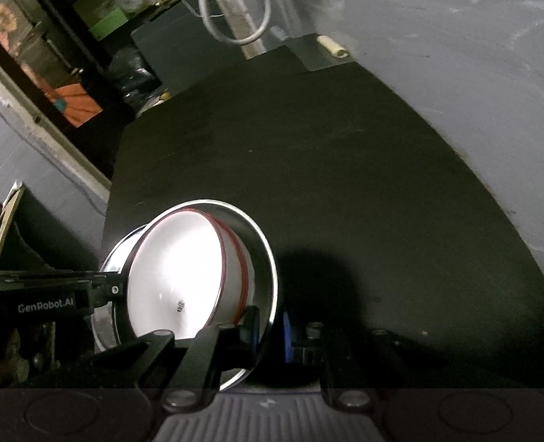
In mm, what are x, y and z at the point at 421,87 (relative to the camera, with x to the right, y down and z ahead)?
(171, -156, 281)

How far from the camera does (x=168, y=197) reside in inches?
15.09

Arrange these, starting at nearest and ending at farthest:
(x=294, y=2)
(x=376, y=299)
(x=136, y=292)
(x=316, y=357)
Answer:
1. (x=316, y=357)
2. (x=136, y=292)
3. (x=376, y=299)
4. (x=294, y=2)

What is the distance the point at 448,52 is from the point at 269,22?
608 millimetres

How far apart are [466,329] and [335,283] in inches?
4.63

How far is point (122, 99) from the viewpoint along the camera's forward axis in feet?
4.814

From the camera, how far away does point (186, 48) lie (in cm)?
99.9

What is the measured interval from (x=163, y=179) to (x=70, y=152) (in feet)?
2.341

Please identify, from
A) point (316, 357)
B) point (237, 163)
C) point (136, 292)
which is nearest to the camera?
point (316, 357)

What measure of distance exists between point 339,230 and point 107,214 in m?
0.365

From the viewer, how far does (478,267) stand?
0.198 meters

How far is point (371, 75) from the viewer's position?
387 mm

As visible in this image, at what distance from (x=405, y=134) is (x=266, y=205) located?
18.0 centimetres

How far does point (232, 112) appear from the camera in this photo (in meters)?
0.450

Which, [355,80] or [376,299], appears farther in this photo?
[355,80]

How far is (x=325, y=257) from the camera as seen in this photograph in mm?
255

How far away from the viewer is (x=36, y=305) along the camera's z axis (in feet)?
0.449

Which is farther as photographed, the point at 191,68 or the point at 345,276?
the point at 191,68

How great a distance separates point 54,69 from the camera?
3.663 ft

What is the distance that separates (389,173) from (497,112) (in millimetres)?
131

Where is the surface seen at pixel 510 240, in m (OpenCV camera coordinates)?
(0.211, 0.013, 0.197)

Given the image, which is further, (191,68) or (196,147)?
(191,68)

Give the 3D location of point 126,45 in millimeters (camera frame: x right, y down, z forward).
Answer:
(-898, -1120, 1444)
